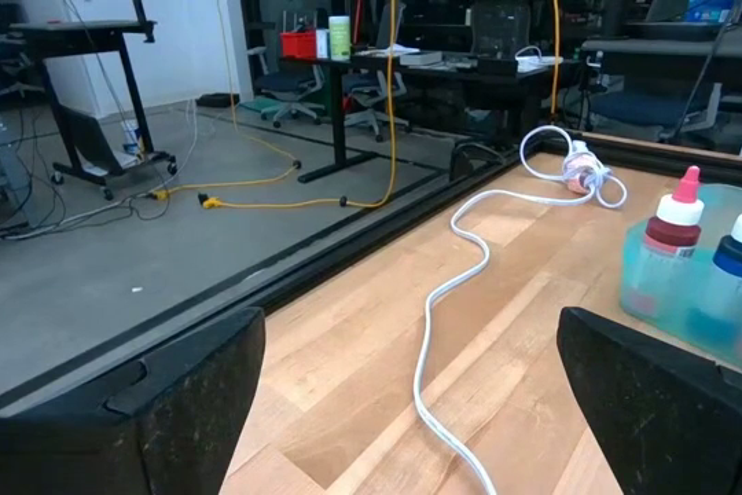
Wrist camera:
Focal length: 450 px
TCP approach offset of the white cap at x=680, y=213: 0.212 m
the white cap at x=680, y=213 lateral offset from jaws: 0.209 m right
